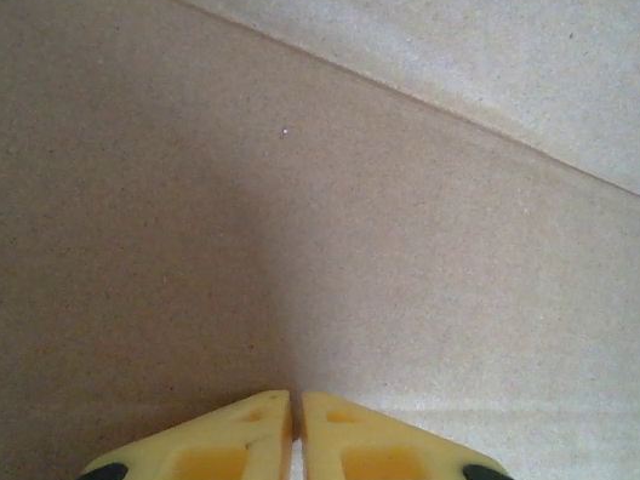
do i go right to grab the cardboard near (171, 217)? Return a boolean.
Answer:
False
